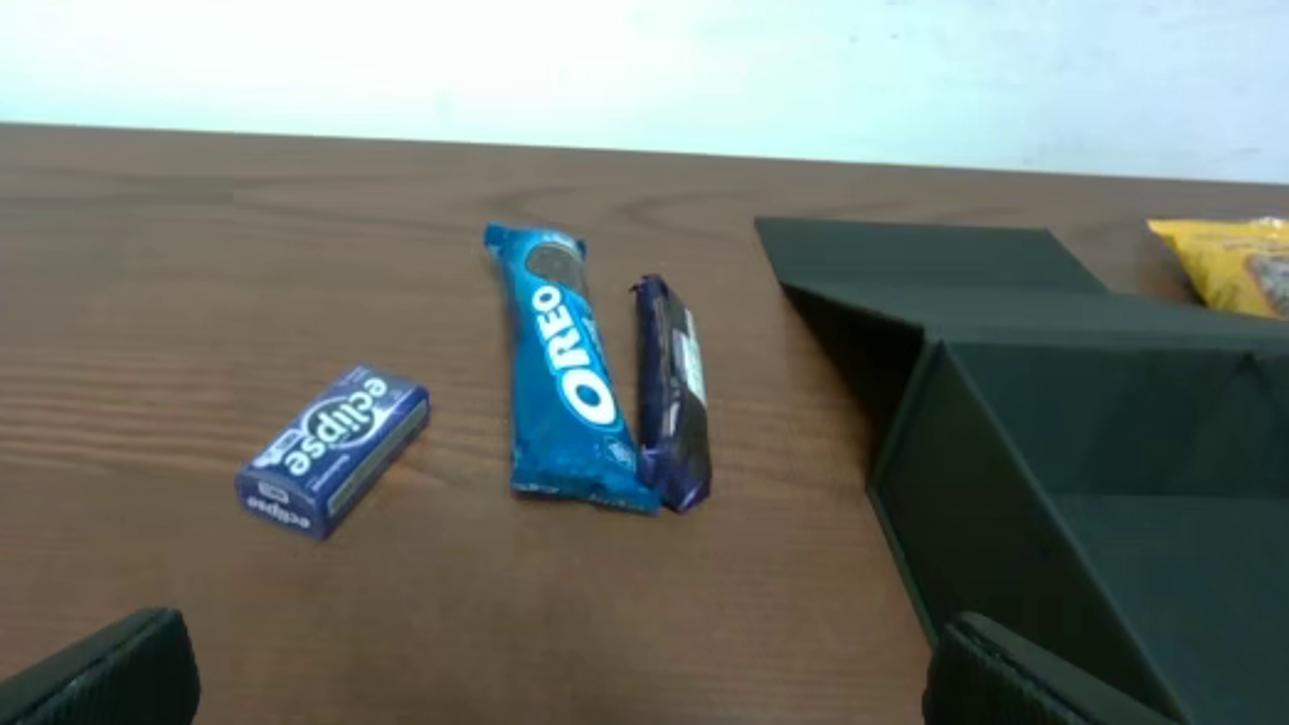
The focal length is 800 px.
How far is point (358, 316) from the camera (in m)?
0.418
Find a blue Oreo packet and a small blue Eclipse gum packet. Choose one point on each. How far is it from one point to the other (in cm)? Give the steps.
Blue Oreo packet: at (575, 457), depth ≈ 30.0 cm
Small blue Eclipse gum packet: at (311, 472), depth ≈ 29.6 cm
Gap in the image plane ≈ 9.8 cm
Depth gap = 30.0 - 29.6 = 0.4 cm
Distance = √(gap in the image plane² + depth gap²) = √(9.8² + 0.4²) = 9.8 cm
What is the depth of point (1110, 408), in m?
0.303
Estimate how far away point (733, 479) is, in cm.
33.8
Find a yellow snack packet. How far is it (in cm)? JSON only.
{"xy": [1258, 262], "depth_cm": 44.8}
